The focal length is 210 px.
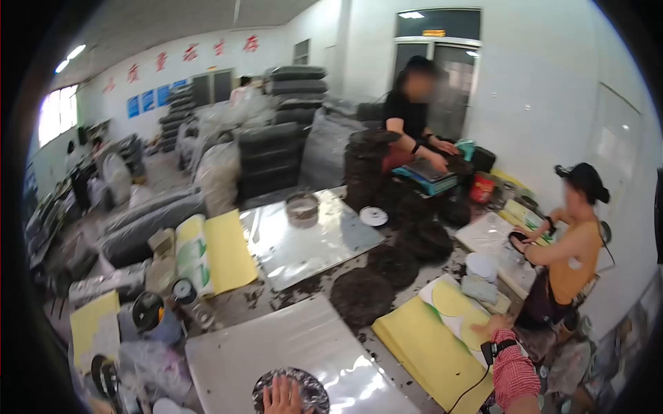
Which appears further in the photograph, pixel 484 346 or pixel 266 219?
pixel 266 219

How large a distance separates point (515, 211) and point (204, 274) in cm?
179.9

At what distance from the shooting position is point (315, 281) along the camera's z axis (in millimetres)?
730

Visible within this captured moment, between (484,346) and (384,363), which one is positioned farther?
(384,363)

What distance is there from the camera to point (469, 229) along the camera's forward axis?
1.004 meters

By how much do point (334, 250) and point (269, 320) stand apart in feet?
1.257

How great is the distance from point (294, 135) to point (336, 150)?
0.668 meters

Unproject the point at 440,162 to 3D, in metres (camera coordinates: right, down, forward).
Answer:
(0.515, -0.297, 1.077)

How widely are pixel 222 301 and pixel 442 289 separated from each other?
29.68 inches

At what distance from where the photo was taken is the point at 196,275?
61.4 centimetres

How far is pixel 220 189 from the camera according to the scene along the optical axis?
169.2cm

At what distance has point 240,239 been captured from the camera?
851 mm

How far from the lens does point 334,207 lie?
1080 mm

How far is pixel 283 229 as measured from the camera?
0.924 metres

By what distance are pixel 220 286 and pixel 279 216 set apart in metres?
0.464

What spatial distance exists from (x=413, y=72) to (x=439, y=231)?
112.5cm

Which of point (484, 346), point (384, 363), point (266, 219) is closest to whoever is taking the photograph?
point (484, 346)

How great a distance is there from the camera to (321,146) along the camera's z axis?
7.198 feet

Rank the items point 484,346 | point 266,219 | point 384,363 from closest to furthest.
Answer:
point 484,346 → point 384,363 → point 266,219

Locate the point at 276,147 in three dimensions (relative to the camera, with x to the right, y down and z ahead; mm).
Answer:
(-846, -821, 2356)

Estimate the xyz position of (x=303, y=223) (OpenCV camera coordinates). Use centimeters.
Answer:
(-20.2, 3.6, 96.3)

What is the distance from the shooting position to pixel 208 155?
1.752 meters
